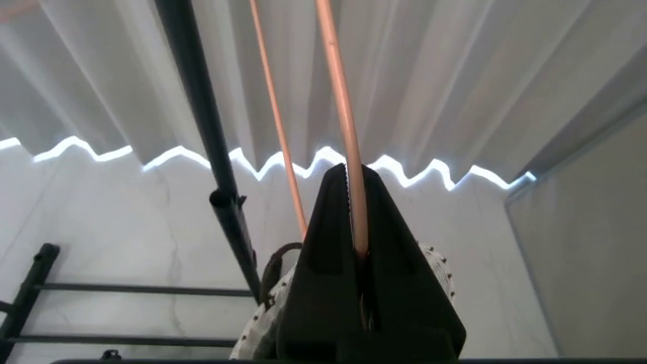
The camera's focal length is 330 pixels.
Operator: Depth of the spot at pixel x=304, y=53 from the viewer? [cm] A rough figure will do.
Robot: 84 cm.
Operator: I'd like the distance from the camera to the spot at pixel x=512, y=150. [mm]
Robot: 1098 mm.
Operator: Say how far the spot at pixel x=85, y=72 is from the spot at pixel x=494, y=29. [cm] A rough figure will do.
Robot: 107 cm.
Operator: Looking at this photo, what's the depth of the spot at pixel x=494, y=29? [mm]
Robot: 752 mm.
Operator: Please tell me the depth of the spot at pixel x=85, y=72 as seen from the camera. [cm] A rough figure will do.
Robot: 91 cm.
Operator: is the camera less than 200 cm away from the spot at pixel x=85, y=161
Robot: Yes.
